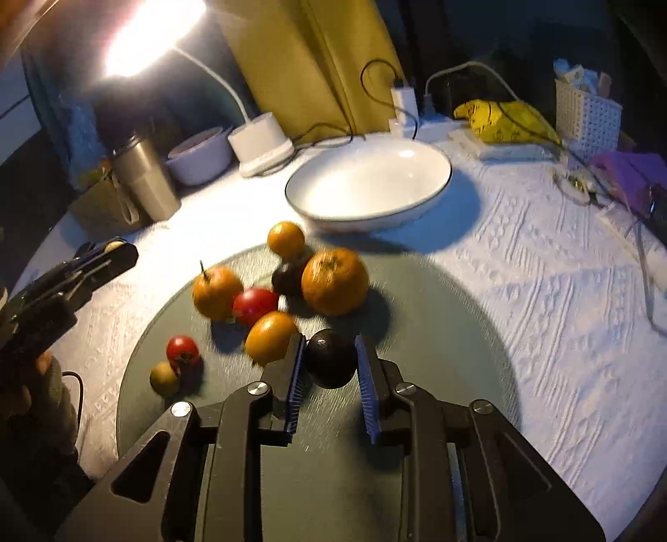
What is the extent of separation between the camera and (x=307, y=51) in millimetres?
280

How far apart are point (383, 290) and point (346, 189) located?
14.7cm

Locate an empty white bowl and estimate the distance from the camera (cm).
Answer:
(367, 188), 27.1 cm

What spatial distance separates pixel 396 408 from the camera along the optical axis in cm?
7.4

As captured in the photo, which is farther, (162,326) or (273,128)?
(273,128)

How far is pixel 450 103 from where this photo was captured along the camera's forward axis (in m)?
0.293

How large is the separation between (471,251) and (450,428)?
15.6cm

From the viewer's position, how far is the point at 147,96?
1.141 ft

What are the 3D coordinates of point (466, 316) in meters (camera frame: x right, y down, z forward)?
(0.087, 0.027, 0.147)

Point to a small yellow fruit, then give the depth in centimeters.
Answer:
(164, 377), 14.7 centimeters

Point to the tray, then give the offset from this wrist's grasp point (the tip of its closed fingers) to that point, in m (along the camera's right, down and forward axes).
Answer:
(438, 334), offset (0.065, 0.001, 0.016)

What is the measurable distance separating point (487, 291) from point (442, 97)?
326 millimetres

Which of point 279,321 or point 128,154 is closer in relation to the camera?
point 279,321

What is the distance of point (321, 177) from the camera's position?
30.0 centimetres

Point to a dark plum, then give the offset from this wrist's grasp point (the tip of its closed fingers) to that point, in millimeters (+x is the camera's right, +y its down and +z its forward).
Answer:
(288, 277), offset (-31, -33, 51)

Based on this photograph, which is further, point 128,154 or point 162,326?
point 128,154

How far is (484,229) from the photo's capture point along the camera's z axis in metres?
0.194

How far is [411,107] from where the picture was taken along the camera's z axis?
1.028ft

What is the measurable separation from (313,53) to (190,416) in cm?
44.5

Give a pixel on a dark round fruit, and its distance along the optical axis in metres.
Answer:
(332, 359), 0.110 metres

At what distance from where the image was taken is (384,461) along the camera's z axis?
10.5 cm

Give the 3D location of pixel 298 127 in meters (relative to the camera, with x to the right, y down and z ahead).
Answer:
(-0.059, -0.268, 0.417)
